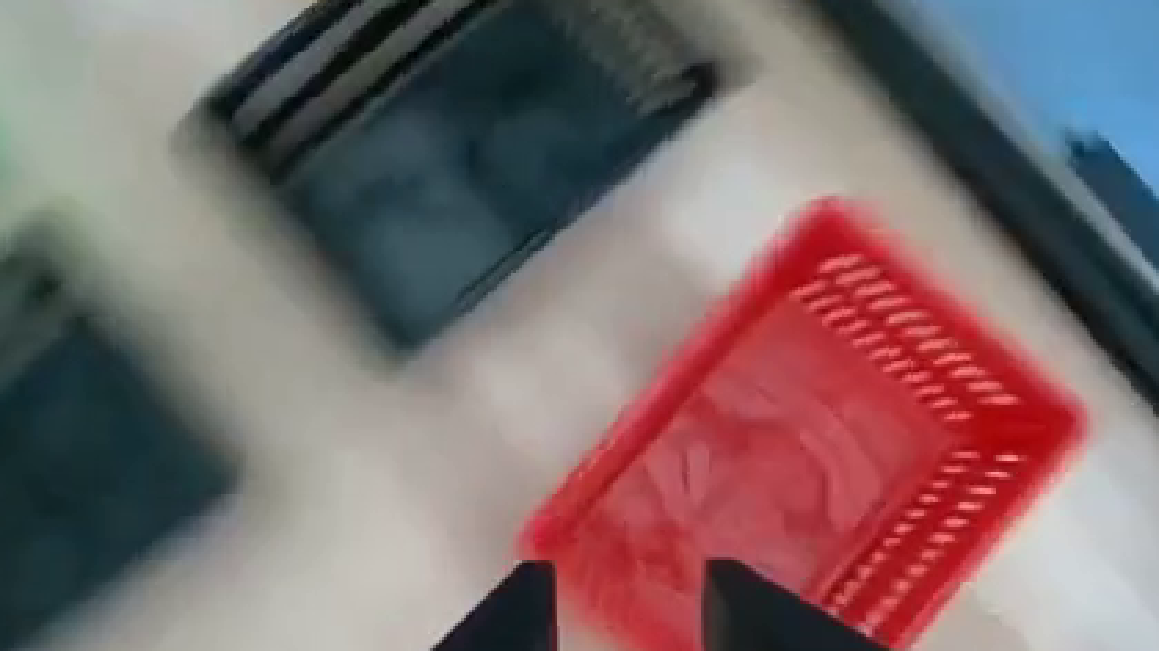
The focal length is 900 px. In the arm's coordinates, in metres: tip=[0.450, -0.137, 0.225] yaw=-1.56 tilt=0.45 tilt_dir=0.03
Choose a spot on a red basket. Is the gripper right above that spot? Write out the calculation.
Red basket: at (845, 437)
Where the gripper would land: (564, 563)
Error right in the picture ≈ 0.103 m
Error up in the picture ≈ 0.046 m
Picture right, in the arm's axes = (cos(yaw), sin(yaw)) = (cos(-1.56), sin(-1.56)) = (0.011, -1.000)
Picture up, in the arm's axes = (-sin(yaw), cos(yaw)) = (1.000, 0.011)
Move = error right × picture right + error up × picture up = 0.103 × (0.011, -1.000) + 0.046 × (1.000, 0.011) = (0.047, -0.102) m
New position = tip + move = (0.450, -0.137) + (0.047, -0.102) = (0.497, -0.239) m
Length of the move = √(0.047² + (-0.102)²) = 0.112 m
Lined up (within 0.02 m)? 0.112 ≥ 0.02, so no
